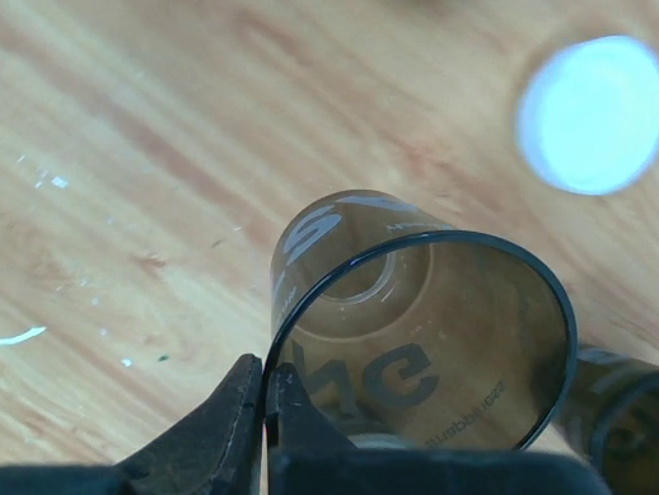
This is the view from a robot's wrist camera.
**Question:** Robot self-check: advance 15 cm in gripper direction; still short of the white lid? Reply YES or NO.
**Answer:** YES

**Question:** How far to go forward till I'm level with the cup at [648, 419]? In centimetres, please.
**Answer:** approximately 9.3 cm

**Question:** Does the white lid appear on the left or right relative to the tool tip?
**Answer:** right

